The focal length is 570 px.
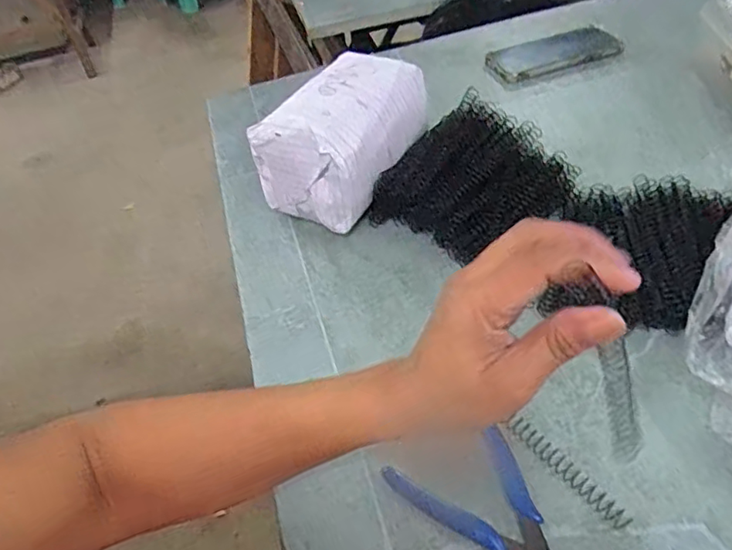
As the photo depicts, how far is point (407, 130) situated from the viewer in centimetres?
58.2

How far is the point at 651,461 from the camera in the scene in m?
0.37

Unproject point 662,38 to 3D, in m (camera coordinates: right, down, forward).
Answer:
(0.436, -0.349, 0.843)

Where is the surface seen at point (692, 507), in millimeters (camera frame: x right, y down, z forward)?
(200, 143, 351)

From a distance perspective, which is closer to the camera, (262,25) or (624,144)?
(624,144)

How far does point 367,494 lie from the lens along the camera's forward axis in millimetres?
385

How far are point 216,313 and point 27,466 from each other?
184.7cm

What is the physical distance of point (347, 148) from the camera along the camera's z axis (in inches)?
20.32

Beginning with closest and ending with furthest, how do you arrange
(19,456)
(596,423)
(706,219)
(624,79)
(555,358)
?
(555,358) → (19,456) → (596,423) → (706,219) → (624,79)

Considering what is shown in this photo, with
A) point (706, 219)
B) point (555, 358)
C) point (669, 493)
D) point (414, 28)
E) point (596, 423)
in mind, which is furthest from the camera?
point (414, 28)

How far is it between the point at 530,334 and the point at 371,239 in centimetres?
33.4

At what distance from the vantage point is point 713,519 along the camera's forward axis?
346 millimetres

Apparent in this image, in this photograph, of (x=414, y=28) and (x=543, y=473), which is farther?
(x=414, y=28)

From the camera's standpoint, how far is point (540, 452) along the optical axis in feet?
1.27

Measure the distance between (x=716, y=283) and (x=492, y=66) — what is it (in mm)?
478

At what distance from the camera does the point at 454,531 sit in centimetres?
35.8

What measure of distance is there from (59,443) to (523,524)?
27.7 cm

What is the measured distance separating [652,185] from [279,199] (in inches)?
14.25

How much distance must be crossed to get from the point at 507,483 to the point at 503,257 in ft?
0.60

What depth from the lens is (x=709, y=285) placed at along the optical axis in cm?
42.3

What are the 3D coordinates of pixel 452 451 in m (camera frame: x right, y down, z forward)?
(0.059, 0.120, 0.390)

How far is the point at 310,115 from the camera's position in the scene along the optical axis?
0.54 meters

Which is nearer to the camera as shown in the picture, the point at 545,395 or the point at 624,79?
the point at 545,395
